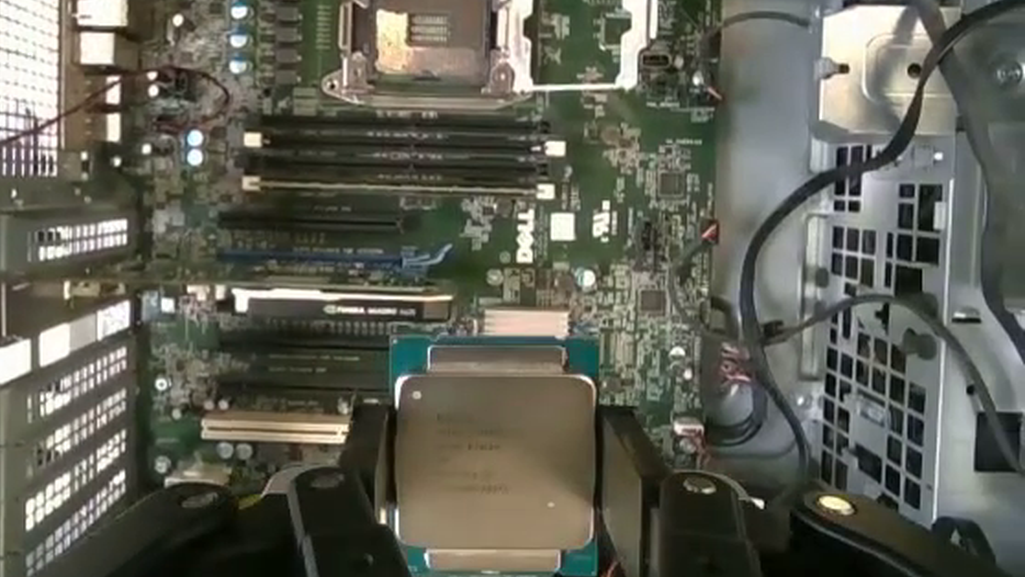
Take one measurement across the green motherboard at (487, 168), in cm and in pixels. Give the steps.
Physical size ≈ 28.2 cm
Edges: (144, 165), (713, 171)
Size in the image = sqrt((713 - 144)^2 + (171 - 165)^2) = 569 px
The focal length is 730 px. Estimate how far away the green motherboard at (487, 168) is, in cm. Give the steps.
Depth = focal length * physical size / size in the image = 730 * 28.2 / 569 = 36.2 cm
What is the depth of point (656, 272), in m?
0.361
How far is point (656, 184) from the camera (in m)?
0.359
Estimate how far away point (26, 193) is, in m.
0.294
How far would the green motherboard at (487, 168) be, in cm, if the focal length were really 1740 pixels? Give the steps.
Depth = focal length * physical size / size in the image = 1740 * 28.2 / 569 = 86.2 cm
